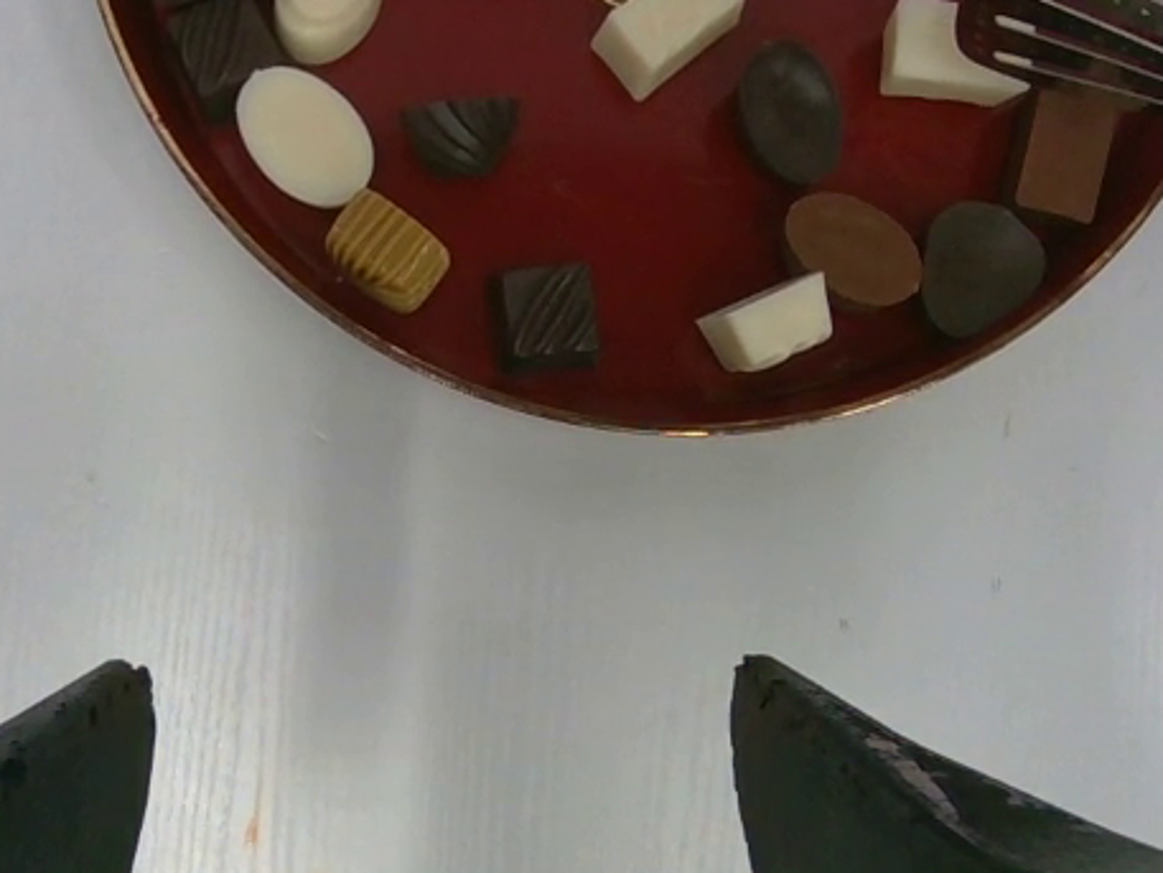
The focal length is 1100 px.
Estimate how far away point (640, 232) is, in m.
0.291
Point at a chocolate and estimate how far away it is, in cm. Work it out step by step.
Location: (306, 136)
Opposite edges: (248, 80), (359, 191)
Apparent span = √((359 - 248)² + (191 - 80)²) = 157 px
Real span ≈ 3.9 cm
Depth = focal length × real span / apparent span = 1100 × 3.9 / 157 = 27.3 cm
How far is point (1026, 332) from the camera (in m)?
0.298
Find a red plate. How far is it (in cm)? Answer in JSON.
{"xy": [632, 416], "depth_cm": 27.4}
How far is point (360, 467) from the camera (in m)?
0.291
